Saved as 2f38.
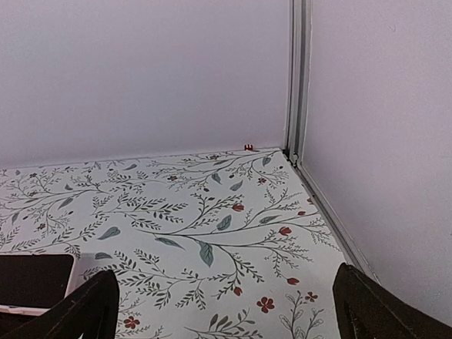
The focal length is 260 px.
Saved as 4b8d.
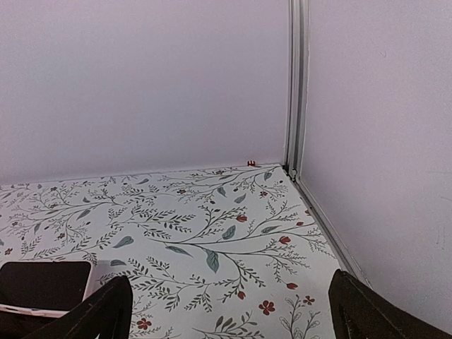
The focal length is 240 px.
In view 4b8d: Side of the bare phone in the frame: left.
